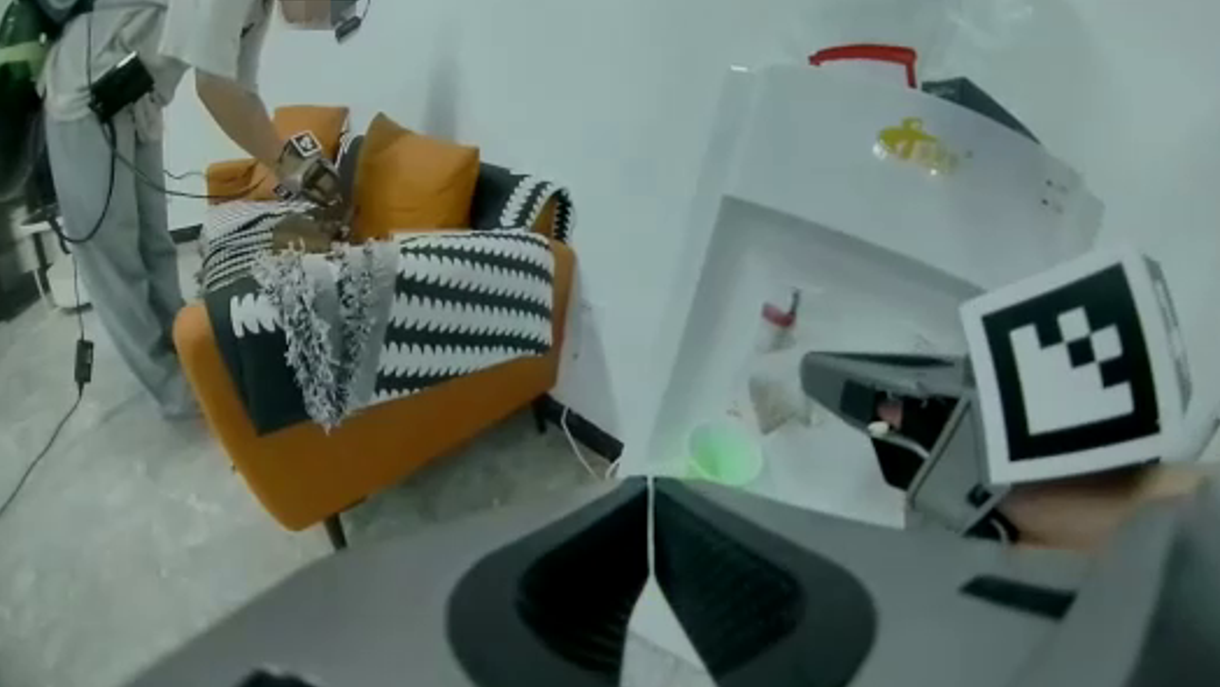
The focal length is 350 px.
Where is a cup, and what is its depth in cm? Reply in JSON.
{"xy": [722, 452], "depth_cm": 32.0}
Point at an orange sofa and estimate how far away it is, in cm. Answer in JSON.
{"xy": [376, 418], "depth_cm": 43.7}
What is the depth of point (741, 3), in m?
0.468
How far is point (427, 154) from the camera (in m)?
0.674
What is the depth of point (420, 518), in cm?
60.1
